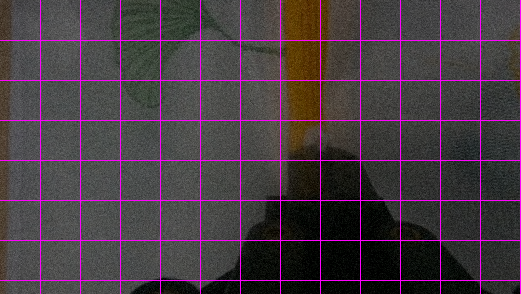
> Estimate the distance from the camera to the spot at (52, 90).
~0.135 m
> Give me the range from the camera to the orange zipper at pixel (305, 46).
~0.115 m
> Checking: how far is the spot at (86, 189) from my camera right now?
~0.135 m
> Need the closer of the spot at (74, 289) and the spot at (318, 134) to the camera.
the spot at (318, 134)
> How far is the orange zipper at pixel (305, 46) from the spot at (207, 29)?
~0.042 m
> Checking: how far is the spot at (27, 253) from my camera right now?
~0.131 m
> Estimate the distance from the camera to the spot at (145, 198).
~0.134 m
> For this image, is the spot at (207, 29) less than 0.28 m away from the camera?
yes
